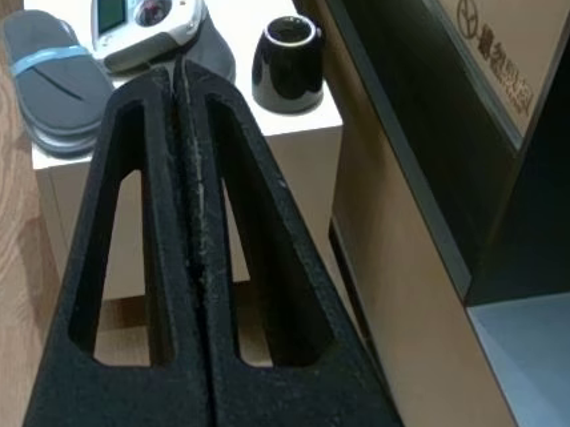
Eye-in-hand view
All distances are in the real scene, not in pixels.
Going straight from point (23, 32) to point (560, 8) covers 0.662 meters.
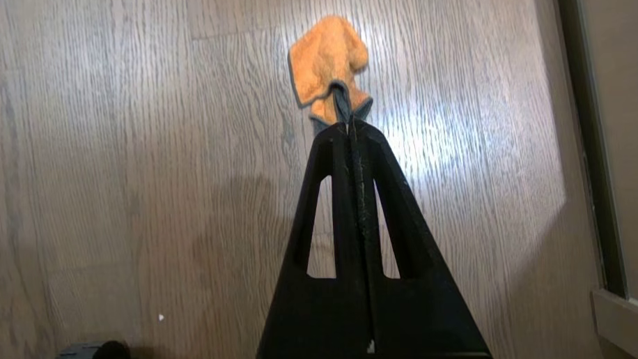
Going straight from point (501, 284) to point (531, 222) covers 0.092 meters.
